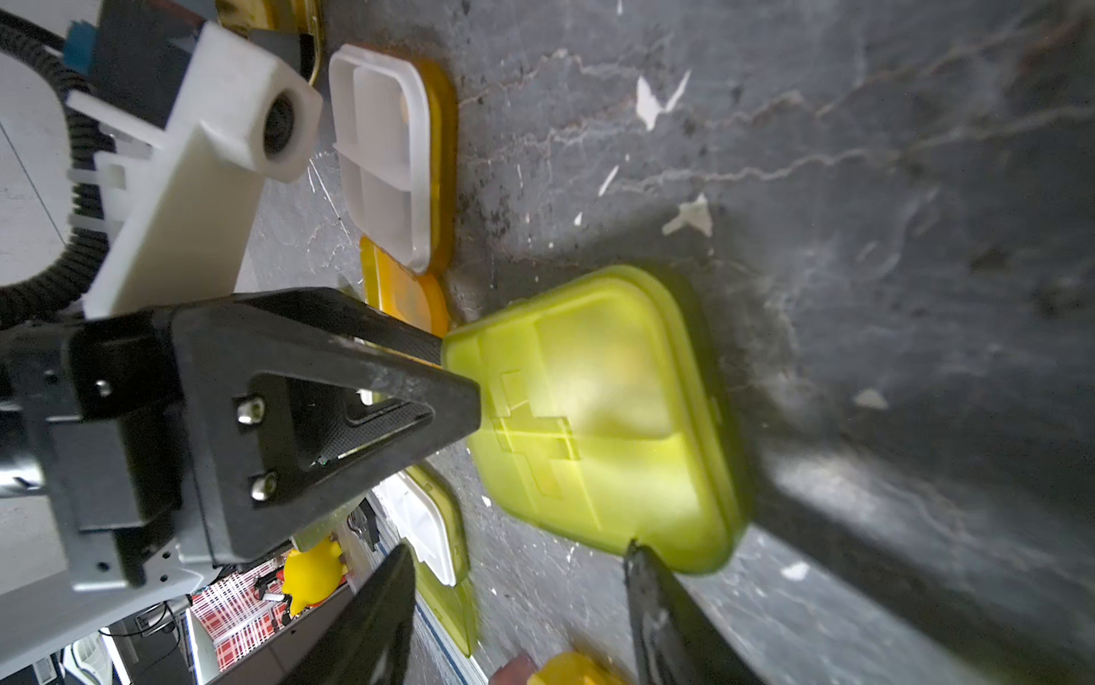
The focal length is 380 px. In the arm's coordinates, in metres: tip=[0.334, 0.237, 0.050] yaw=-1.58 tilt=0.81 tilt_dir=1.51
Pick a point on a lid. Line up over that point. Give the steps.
Lid: at (599, 450)
Where the gripper would land: (592, 505)
Error right in the picture ≈ 0.001 m
Error up in the picture ≈ 0.018 m
Picture right, in the arm's axes = (cos(yaw), sin(yaw)) = (cos(-1.58), sin(-1.58)) = (-0.009, -1.000)
Picture up, in the arm's axes = (-sin(yaw), cos(yaw)) = (1.000, -0.009)
Move = error right × picture right + error up × picture up = 0.001 × (-0.009, -1.000) + 0.018 × (1.000, -0.009) = (0.018, -0.001) m
Target = tip + move = (0.334, 0.237) + (0.018, -0.001) = (0.352, 0.236) m
Distance to move = √(0.018² + (-0.001)²) = 0.018 m
Lined up already (within 0.02 m)? 0.018 < 0.02, so yes
